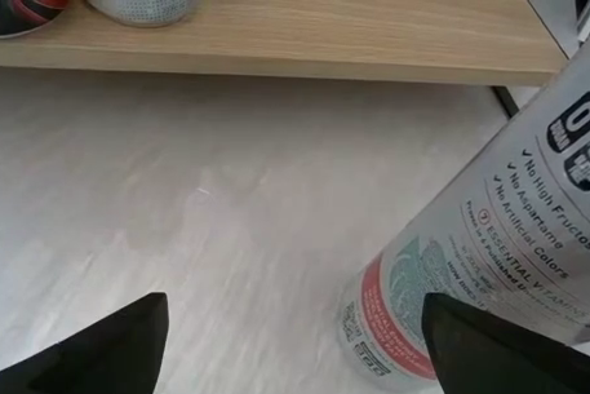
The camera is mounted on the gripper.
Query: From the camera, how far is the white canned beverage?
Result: 0.093 m
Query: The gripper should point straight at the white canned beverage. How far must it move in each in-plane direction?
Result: 0.052 m right / 0.023 m up
